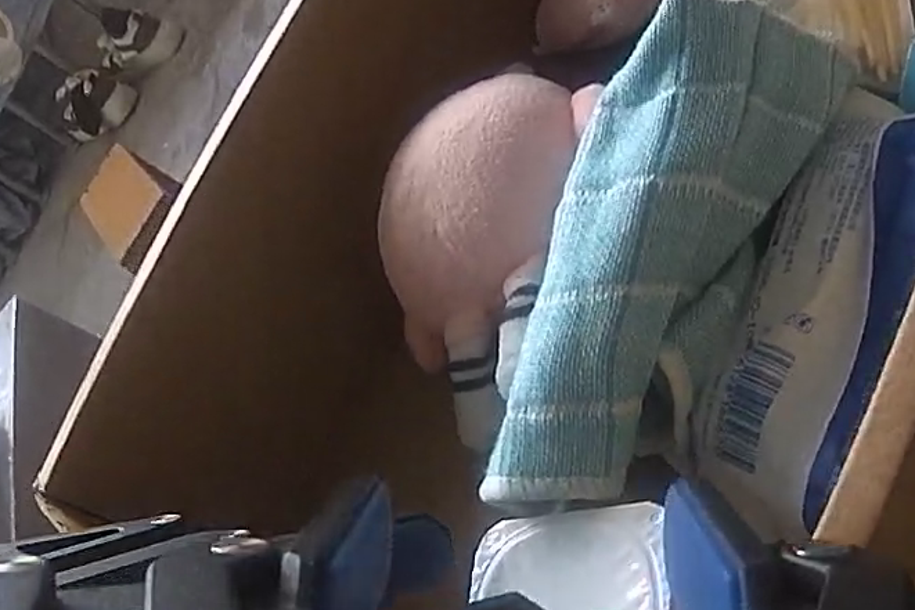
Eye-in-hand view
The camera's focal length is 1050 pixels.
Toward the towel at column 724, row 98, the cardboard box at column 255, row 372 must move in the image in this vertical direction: up.
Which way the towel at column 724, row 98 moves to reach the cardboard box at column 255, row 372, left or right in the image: left.
